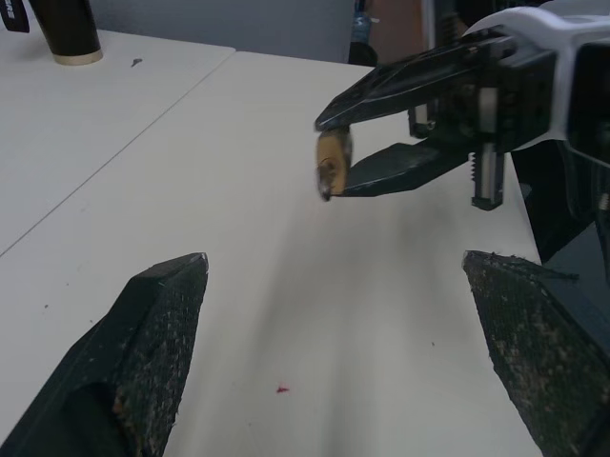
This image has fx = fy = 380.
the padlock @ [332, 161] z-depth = 136 mm.
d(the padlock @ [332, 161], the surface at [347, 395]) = 134 mm.
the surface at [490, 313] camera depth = 90 mm.
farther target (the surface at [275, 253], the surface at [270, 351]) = The surface at [275, 253].
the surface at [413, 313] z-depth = 241 mm.
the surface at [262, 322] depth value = 233 mm.
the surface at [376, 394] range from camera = 205 mm.
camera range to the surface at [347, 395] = 204 mm.
